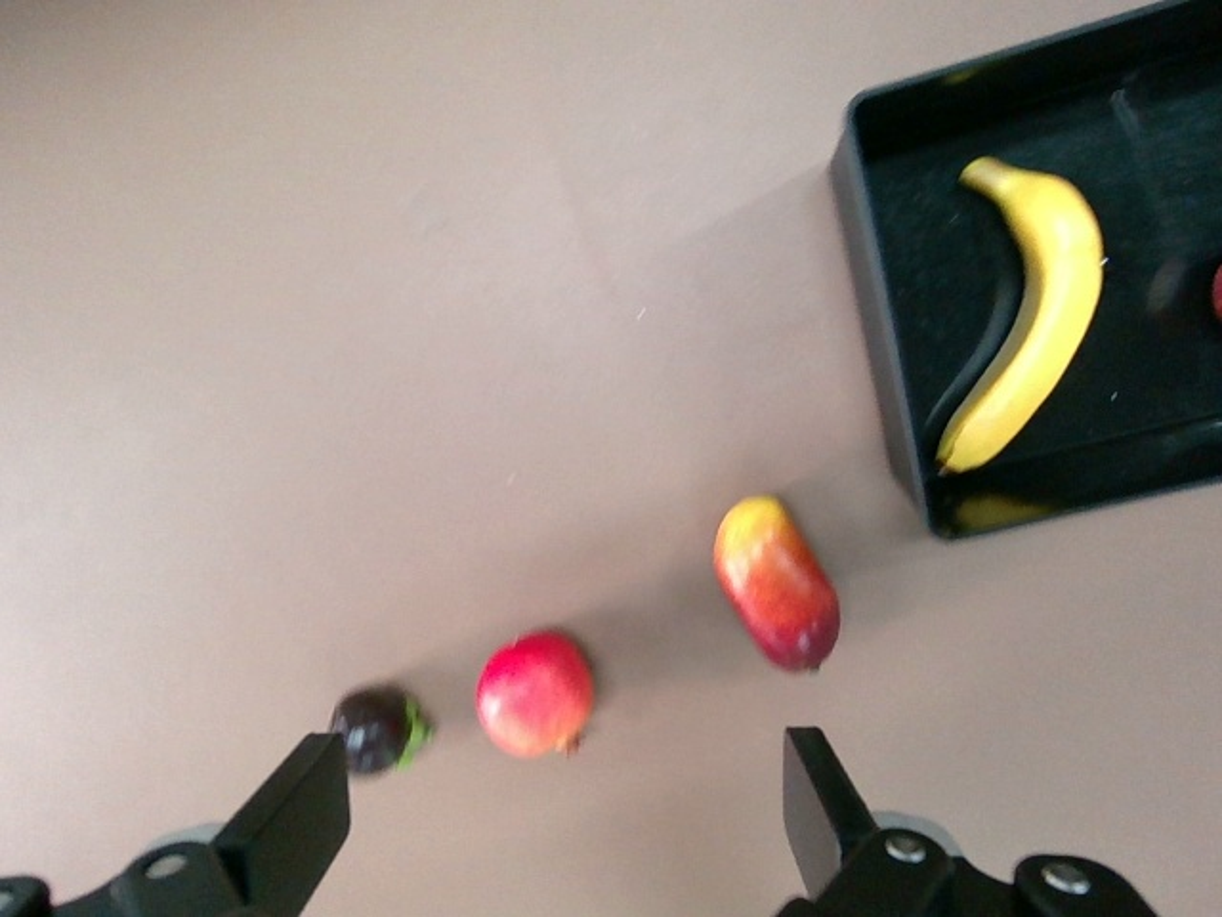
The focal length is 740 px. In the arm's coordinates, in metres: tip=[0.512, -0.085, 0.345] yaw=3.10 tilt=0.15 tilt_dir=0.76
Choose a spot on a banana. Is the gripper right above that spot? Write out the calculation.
Banana: pixel (1051, 218)
Where the gripper would land: (654, 458)
Gap right in the image: about 0.235 m
Gap up in the image: about 0.149 m
Image right, in the arm's axes = (cos(yaw), sin(yaw)) = (cos(3.10), sin(3.10)) = (-0.999, 0.042)
Image up, in the arm's axes = (-sin(yaw), cos(yaw)) = (-0.042, -0.999)
Move = gap right * image right + gap up * image up = 0.235 * (-0.999, 0.042) + 0.149 * (-0.042, -0.999) = (-0.241, -0.139) m
Target = tip + move = (0.512, -0.085) + (-0.241, -0.139) = (0.271, -0.224) m
Distance to move = sqrt((-0.241)^2 + (-0.139)^2) = 0.278 m
Lined up (within 0.02 m)? 0.278 >= 0.02, so no
